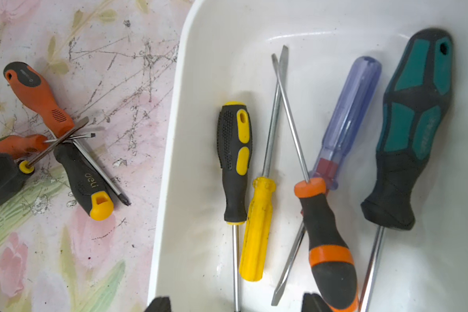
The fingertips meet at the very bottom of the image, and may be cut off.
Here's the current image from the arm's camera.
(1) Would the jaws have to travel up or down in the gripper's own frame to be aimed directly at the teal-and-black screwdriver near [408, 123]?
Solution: up
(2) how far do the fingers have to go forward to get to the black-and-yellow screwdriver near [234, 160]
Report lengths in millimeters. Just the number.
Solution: 109
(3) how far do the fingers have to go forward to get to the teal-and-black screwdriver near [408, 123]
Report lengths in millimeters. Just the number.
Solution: 79
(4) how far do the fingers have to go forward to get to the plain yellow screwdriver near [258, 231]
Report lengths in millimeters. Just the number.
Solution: 85
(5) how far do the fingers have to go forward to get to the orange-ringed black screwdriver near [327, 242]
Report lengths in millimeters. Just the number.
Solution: 61
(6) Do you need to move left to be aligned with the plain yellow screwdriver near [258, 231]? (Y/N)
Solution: N
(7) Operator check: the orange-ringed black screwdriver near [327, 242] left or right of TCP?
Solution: right
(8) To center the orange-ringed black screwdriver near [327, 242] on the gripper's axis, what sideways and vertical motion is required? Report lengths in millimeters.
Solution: right 56 / down 27
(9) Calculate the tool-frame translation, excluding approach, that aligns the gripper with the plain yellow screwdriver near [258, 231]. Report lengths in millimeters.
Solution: right 16 / down 40
